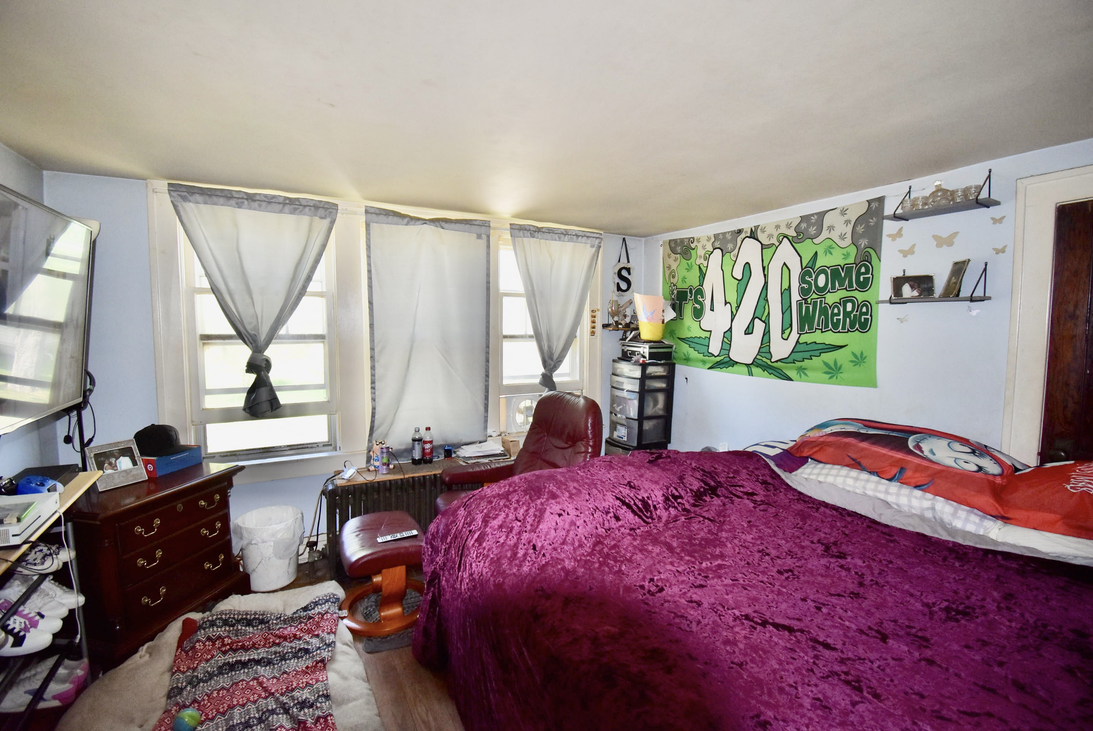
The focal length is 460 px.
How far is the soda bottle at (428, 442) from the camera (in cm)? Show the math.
Opposite edges: (427, 426), (427, 463)
Physical size ≈ 23.2 cm
Size in the image = 463 - 426 = 37 px
Depth = focal length × physical size / size in the image = 460 × 23.2 / 37 = 288.4 cm
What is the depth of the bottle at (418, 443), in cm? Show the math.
Opposite edges: (417, 427), (417, 464)
Physical size ≈ 22.8 cm
Size in the image = 464 - 427 = 37 px
Depth = focal length × physical size / size in the image = 460 × 22.8 / 37 = 283.5 cm
